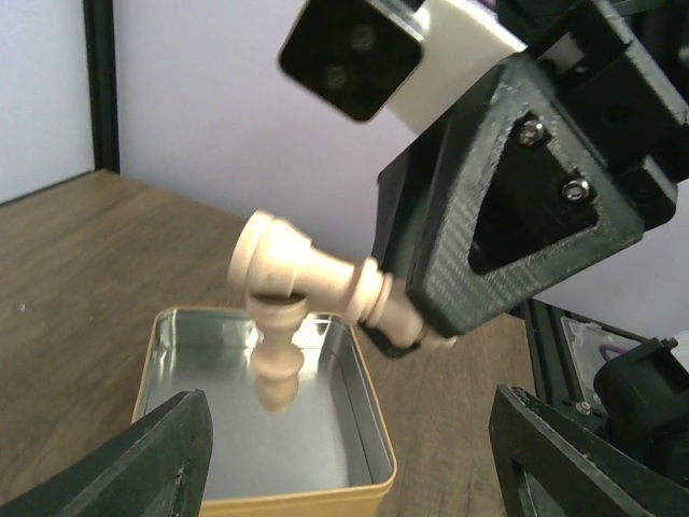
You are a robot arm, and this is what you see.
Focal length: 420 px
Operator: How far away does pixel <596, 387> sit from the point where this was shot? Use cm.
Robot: 36.5 cm
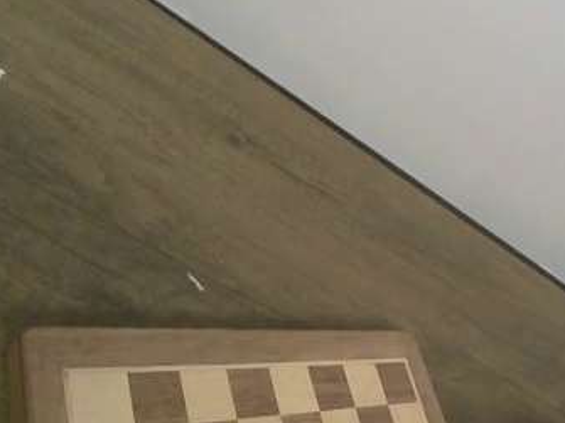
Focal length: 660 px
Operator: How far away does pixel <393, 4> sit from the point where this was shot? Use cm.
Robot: 57.1 cm
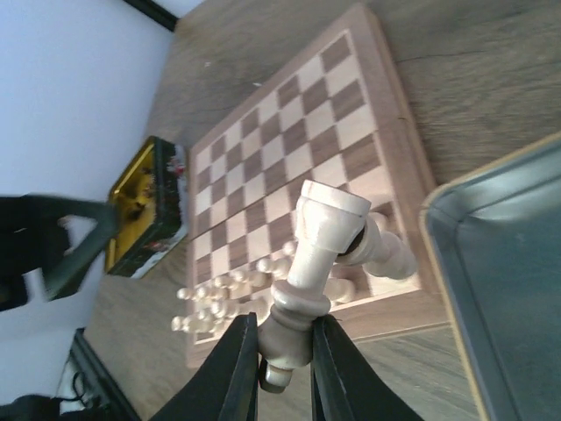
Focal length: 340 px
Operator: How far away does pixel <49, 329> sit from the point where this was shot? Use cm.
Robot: 69.7 cm
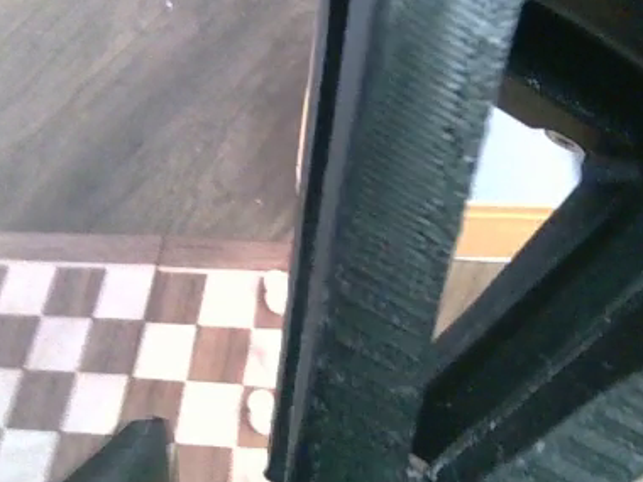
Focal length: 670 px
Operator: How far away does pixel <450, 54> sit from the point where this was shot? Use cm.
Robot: 4.6 cm
